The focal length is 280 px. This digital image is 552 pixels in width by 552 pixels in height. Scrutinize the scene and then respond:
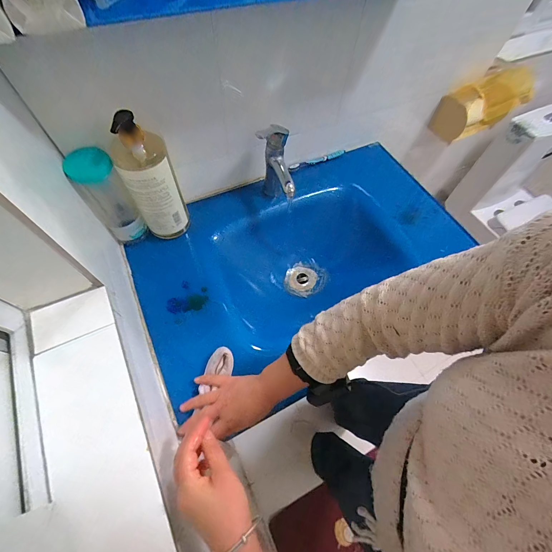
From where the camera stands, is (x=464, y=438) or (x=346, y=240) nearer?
(x=464, y=438)

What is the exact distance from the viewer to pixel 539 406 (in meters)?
0.176

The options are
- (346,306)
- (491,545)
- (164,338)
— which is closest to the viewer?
(491,545)

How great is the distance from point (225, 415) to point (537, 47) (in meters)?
1.568

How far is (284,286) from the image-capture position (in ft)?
2.487

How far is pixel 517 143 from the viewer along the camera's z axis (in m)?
1.003

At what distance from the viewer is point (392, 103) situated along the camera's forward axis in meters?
0.840

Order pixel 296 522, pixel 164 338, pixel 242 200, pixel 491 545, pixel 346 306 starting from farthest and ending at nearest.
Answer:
pixel 296 522 > pixel 242 200 > pixel 164 338 > pixel 346 306 > pixel 491 545

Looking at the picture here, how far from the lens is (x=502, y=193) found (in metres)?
1.244

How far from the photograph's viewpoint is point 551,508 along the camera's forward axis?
0.508 feet

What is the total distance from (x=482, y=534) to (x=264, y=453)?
105.9 centimetres

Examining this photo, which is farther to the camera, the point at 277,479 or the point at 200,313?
the point at 277,479

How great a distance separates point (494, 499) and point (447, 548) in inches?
2.14

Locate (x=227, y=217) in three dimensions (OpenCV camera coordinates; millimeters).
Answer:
(-126, -151, 718)

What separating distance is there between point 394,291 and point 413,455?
16.9 centimetres

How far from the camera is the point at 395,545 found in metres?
0.299

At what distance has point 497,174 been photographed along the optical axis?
3.702 feet

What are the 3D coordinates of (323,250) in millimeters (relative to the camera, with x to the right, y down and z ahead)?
(134, -72, 786)

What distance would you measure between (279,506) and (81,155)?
124.5 cm

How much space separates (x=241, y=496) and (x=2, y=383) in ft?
0.999

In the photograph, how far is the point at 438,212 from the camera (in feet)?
2.443

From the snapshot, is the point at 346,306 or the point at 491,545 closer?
the point at 491,545

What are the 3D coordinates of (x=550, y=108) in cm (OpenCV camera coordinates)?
(103.6, -63.3, 104.1)
